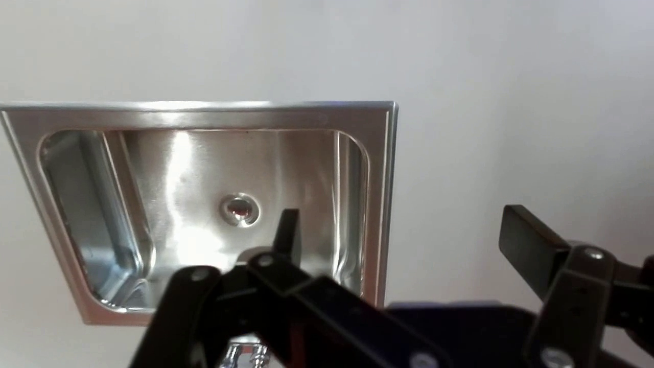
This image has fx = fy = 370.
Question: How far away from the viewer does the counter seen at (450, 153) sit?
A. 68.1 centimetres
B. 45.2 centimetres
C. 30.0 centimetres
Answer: B. 45.2 centimetres

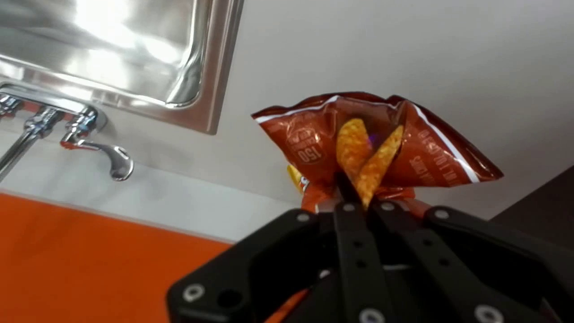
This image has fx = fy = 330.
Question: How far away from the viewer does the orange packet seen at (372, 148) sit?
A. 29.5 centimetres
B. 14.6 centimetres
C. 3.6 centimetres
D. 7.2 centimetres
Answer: B. 14.6 centimetres

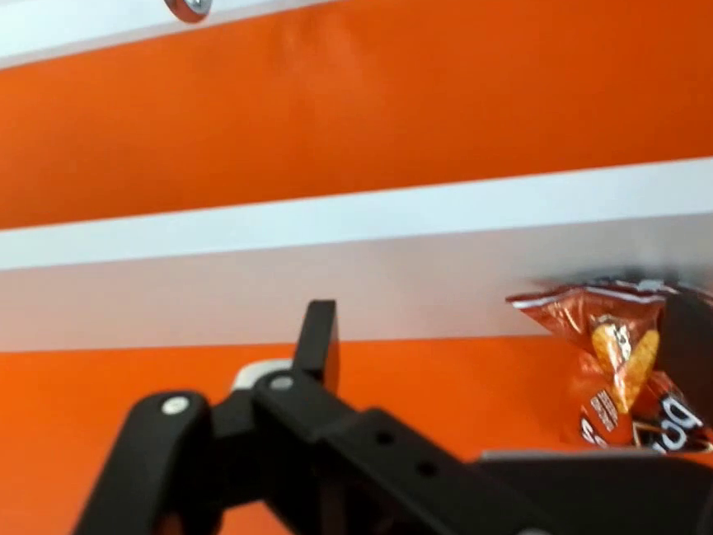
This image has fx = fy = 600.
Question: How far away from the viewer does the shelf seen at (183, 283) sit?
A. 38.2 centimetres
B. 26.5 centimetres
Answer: A. 38.2 centimetres

